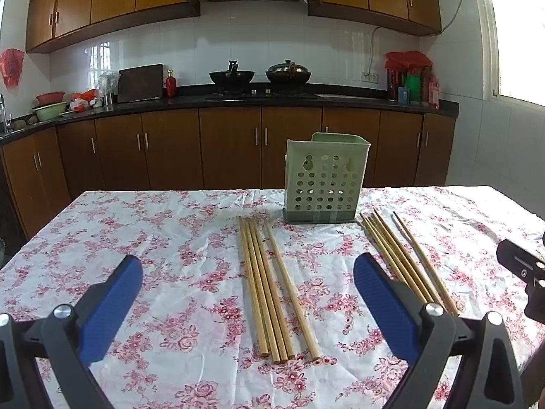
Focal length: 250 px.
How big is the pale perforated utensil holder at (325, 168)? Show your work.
Real span ≈ 15.4 cm
Edges: (325, 222), (328, 133)
Span in pixels = √((328 - 325)² + (222 - 133)²) = 89 px
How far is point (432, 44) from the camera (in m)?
1.559
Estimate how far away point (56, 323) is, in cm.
5.4
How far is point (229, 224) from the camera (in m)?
0.423
